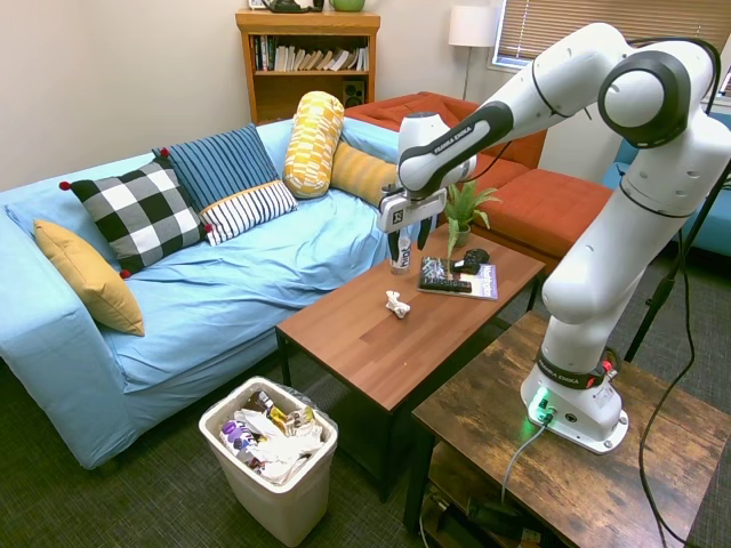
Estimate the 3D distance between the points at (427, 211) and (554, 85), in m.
0.45
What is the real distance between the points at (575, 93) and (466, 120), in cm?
17.0
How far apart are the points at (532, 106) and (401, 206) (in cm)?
37.3
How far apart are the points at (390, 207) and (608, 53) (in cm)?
49.4
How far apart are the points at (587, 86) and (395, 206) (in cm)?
44.9
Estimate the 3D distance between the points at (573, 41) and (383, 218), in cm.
49.6
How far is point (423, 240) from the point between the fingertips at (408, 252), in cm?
4.9
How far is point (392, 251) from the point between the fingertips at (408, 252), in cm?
5.5
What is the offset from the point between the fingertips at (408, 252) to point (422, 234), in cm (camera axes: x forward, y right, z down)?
-0.6, 3.4, -4.6
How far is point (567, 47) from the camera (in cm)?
66.8
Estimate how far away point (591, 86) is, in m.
0.68
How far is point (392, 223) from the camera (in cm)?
103.7
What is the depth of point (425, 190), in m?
0.88
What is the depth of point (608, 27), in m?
0.65
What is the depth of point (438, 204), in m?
1.11
